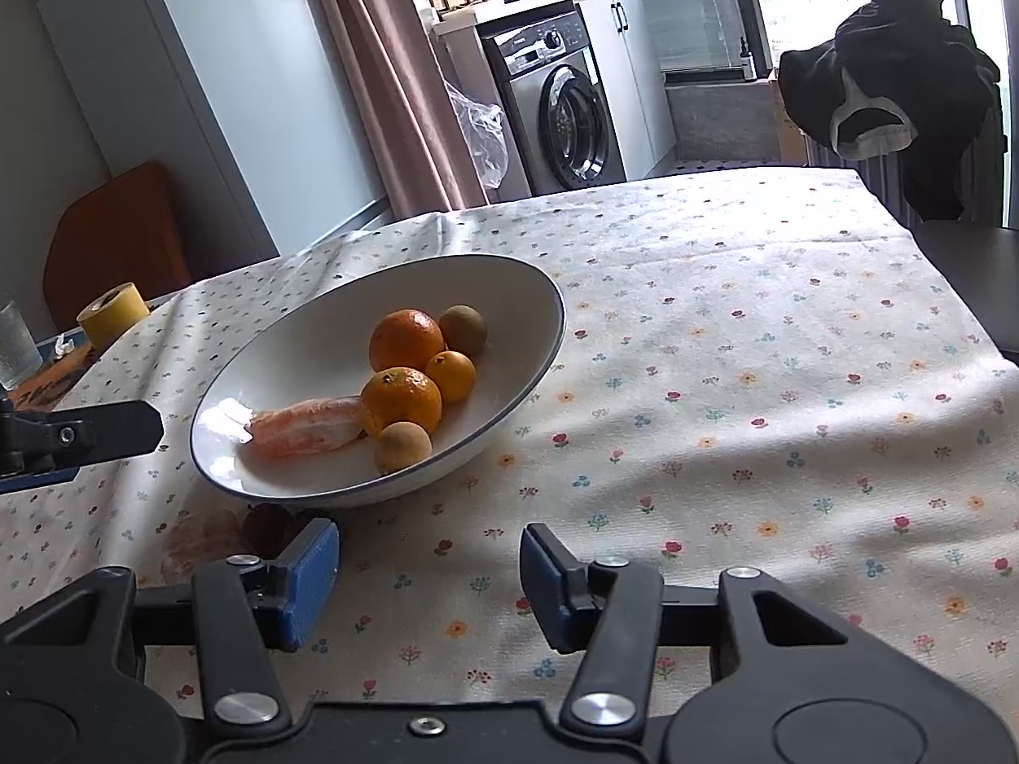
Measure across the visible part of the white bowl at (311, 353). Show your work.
Actual size ≈ 19.4 cm
Edge pixels: (198, 468), (563, 305)
Size in the image = √((563 − 198)² + (468 − 305)²) = 400 px
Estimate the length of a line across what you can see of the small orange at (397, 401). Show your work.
Actual size ≈ 3.7 cm
Edge pixels: (363, 404), (441, 398)
Size in the image = √((441 − 363)² + (404 − 398)²) = 78 px
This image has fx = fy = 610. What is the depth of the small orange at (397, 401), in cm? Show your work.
Distance = focal length × actual size ÷ size in the image = 610 × 3.7 ÷ 78 = 28.9 cm
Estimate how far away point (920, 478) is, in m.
0.172
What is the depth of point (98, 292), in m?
1.194
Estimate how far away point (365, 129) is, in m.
1.246
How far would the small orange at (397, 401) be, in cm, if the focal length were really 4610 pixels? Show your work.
Distance = focal length × actual size ÷ size in the image = 4610 × 3.7 ÷ 78 = 218.7 cm
